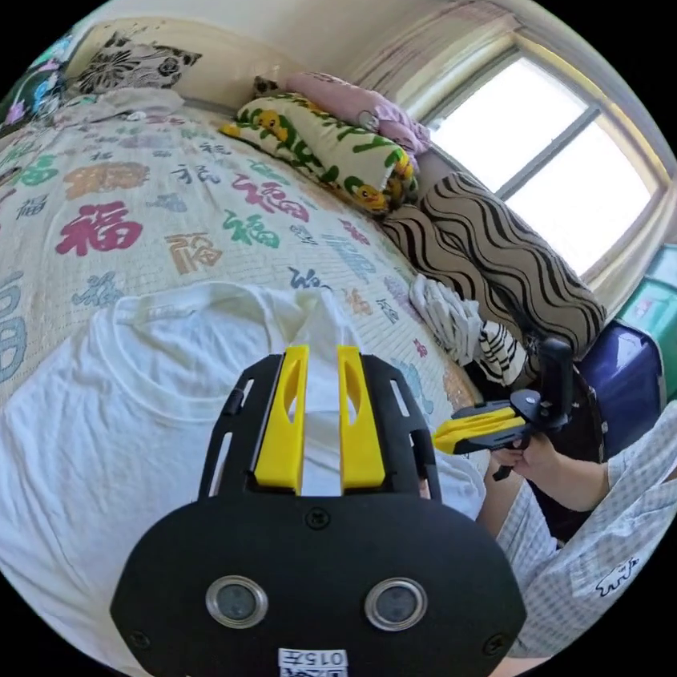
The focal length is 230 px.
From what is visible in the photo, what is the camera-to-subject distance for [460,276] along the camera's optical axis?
1221 millimetres

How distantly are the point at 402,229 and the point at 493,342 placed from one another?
2.985 ft

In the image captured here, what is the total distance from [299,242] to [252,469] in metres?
0.61

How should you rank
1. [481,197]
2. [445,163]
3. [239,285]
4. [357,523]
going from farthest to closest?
[445,163] > [481,197] > [239,285] > [357,523]

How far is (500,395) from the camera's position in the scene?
83.3cm

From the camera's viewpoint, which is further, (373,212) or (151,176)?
(373,212)

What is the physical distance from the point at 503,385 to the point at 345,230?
94.1 centimetres

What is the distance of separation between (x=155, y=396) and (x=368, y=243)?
992 mm

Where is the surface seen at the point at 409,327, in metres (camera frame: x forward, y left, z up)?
(0.717, -0.230, 0.037)

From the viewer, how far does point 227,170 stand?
605 mm

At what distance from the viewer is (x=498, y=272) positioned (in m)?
1.12

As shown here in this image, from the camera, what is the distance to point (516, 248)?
103.4 cm

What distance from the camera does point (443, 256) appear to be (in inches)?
49.23

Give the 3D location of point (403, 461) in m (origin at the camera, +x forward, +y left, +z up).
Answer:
(0.065, -0.022, -0.040)

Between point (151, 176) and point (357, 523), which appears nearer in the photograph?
point (357, 523)

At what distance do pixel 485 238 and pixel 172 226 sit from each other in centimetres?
149.0

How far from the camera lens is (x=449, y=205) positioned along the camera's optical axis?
3.921 feet

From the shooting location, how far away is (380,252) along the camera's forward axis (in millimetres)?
1034

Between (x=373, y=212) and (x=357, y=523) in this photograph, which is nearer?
(x=357, y=523)

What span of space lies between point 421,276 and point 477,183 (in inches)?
34.93

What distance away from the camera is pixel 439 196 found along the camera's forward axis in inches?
48.06

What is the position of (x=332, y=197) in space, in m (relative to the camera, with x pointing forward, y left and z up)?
(1.149, 0.022, 0.806)

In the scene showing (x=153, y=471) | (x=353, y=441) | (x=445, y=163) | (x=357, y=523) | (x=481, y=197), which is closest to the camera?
(x=357, y=523)
